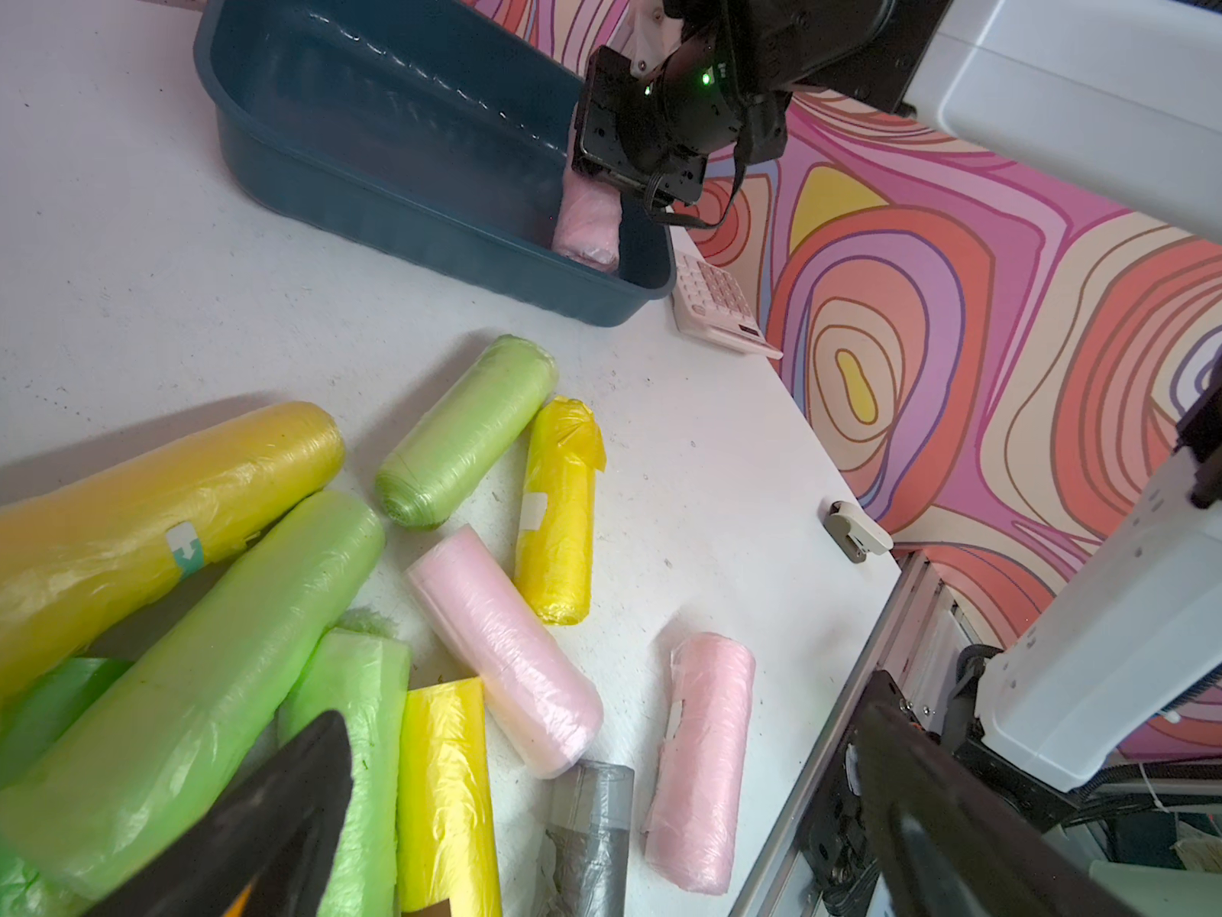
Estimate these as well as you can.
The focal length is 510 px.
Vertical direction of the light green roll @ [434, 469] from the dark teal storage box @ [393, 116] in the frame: down
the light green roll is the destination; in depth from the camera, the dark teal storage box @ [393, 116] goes closer
